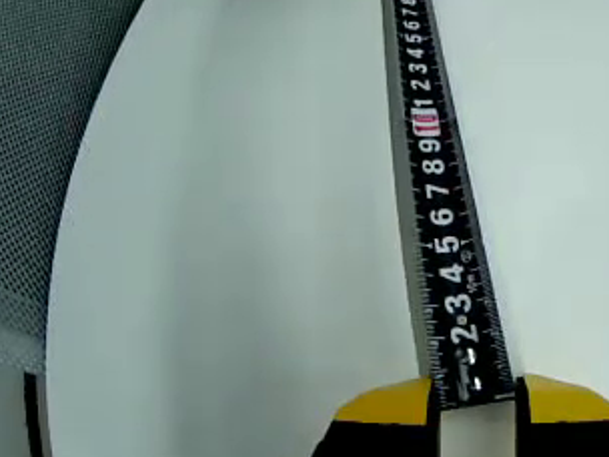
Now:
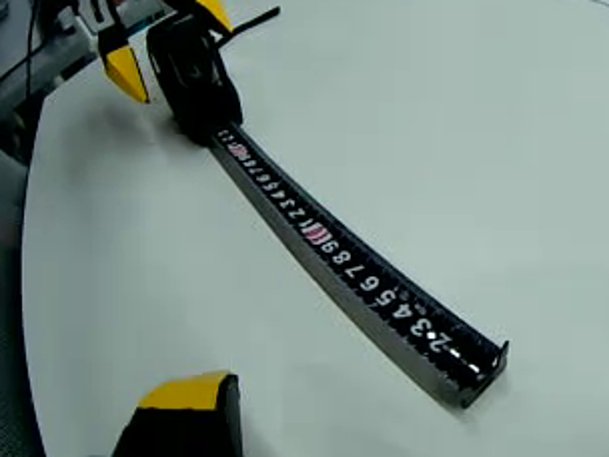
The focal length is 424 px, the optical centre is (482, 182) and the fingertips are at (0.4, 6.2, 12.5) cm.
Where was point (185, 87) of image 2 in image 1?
out of view
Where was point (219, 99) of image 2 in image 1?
out of view
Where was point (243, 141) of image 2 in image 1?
out of view
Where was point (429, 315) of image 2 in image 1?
[475, 298]
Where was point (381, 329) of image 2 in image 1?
[417, 279]
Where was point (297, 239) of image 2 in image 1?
[401, 115]
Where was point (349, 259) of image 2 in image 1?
[439, 173]
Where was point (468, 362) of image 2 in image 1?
[472, 376]
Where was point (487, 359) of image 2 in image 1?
[494, 387]
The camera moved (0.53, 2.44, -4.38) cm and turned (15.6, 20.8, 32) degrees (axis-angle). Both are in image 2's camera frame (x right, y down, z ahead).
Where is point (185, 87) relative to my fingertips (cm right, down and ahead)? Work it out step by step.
In image 1: out of view, so can't triangulate
Estimated depth ≈ 22.2 cm
Right of the camera ≈ -19.4 cm
Down from the camera ≈ -6.2 cm
From the fingertips = (right, down, depth) - fingertips = (-19.4, -6.2, 22.2) - (0.4, 6.2, 12.5) = (-19.8, -12.4, 9.7) cm
Would the fingertips close on that exact spot? no
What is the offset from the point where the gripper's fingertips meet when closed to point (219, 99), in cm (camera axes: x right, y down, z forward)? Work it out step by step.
In image 1: out of view, so can't triangulate
Estimated depth ≈ 23.6 cm
Right of the camera ≈ -17.2 cm
Down from the camera ≈ -5.5 cm
From the fingertips = (right, down, depth) - fingertips = (-17.2, -5.5, 23.6) - (0.4, 6.2, 12.5) = (-17.6, -11.7, 11.1) cm
Would the fingertips close on that exact spot? no
